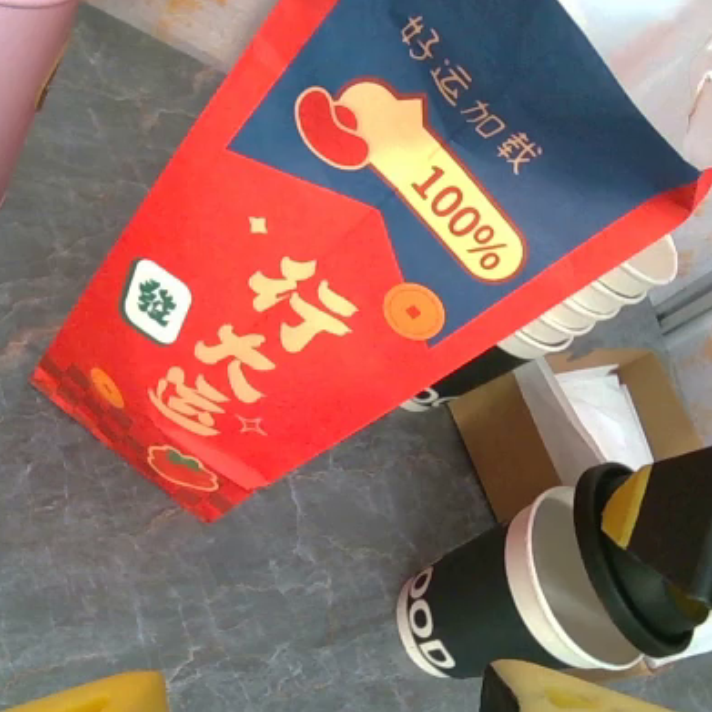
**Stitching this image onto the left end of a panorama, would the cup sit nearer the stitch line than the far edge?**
yes

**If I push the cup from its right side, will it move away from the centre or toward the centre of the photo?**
toward the centre

